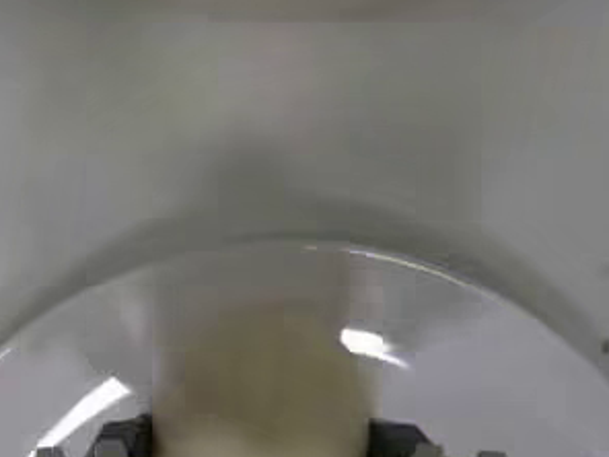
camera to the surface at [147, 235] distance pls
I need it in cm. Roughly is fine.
Estimated at 26 centimeters.
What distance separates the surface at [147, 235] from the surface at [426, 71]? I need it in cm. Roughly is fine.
Around 14 centimeters.
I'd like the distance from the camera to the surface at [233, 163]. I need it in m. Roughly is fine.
0.27 meters from the camera.
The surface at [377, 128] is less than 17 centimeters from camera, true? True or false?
false
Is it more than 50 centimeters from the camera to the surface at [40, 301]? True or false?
false
